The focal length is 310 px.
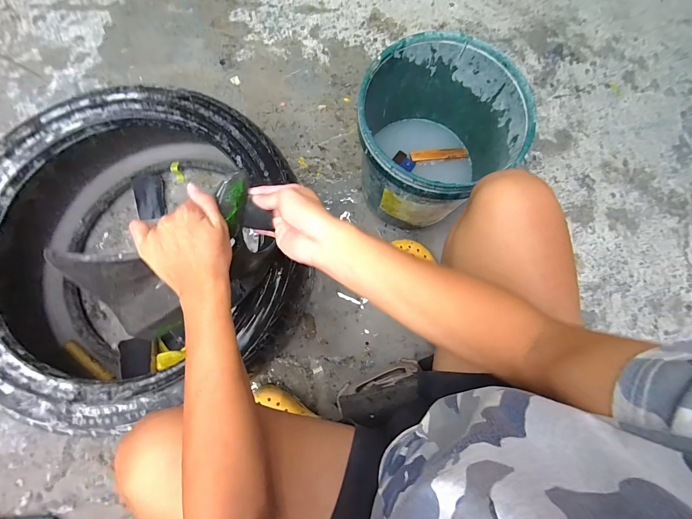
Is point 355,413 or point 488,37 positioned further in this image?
point 488,37

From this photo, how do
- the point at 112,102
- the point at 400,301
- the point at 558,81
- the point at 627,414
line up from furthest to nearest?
the point at 558,81 → the point at 112,102 → the point at 400,301 → the point at 627,414

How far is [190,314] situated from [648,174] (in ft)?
3.926

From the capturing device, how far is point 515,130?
0.591 m

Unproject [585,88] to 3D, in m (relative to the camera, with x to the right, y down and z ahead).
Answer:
(0.720, -0.514, 0.934)

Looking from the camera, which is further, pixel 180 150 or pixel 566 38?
pixel 566 38

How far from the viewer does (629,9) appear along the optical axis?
39.60 inches

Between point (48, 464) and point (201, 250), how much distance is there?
809 millimetres

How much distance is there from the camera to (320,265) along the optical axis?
1.077 feet

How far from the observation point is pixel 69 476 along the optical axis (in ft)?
2.332

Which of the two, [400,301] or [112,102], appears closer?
[400,301]

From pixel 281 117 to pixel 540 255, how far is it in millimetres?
803

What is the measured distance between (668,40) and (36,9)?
1994mm

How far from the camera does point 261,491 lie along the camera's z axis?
0.899ft

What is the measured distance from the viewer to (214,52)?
3.134 feet

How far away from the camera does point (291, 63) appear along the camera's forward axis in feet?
3.104

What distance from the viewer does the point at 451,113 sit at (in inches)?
28.65

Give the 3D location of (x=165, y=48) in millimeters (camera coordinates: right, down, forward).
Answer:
(-554, -649, 955)

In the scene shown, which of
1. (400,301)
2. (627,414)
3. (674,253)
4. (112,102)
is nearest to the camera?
(627,414)

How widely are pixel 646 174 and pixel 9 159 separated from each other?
1.534 metres

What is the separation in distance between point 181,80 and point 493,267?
1.031m

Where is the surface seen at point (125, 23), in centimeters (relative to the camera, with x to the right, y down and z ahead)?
(-68.7, -73.7, 96.8)

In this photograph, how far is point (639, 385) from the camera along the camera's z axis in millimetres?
178
